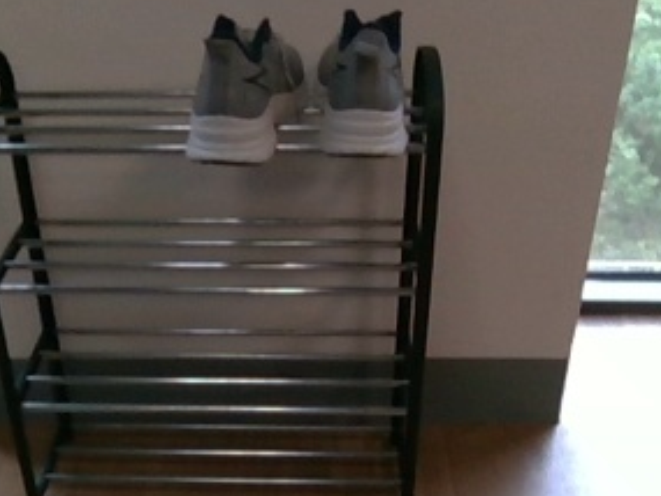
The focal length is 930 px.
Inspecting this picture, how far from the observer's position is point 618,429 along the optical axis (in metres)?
1.352

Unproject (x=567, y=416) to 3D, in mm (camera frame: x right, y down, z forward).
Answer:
(353, 252, 1378)

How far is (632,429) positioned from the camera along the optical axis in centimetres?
135.4

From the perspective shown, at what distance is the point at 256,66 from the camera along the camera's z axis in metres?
0.843

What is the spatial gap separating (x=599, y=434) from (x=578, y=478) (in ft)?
0.379

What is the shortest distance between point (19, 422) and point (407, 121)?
61.1 centimetres

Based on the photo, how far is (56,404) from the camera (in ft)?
4.142

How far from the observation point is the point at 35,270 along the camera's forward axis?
120.6cm

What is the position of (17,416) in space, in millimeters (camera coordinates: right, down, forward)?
(-391, 209, 1119)

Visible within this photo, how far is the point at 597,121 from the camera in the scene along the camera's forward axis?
1.162 m

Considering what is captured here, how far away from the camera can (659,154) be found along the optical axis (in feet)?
5.414

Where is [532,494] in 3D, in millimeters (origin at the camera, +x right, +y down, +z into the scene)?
(268, 328, 1209)

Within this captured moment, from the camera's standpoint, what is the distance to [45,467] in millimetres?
1182

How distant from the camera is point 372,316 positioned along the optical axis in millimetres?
1320
